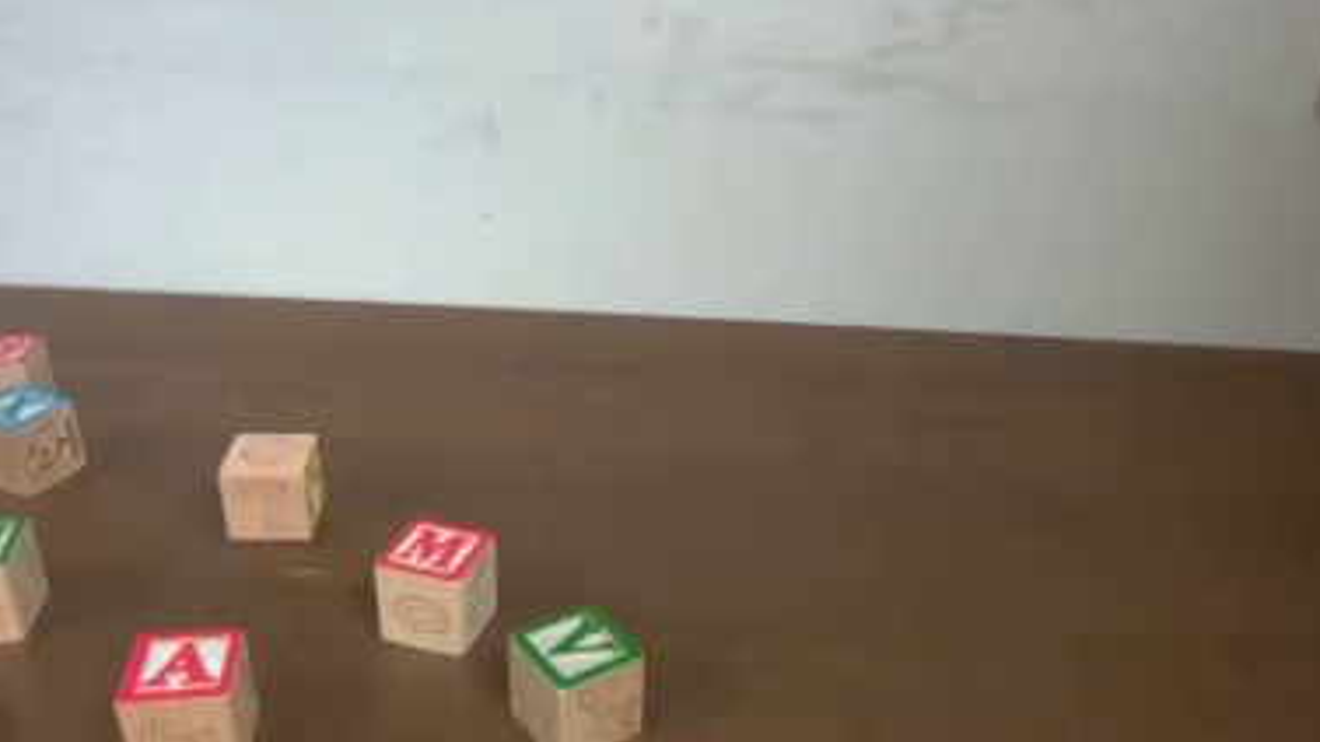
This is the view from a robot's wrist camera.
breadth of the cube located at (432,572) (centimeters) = 4
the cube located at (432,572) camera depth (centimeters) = 36
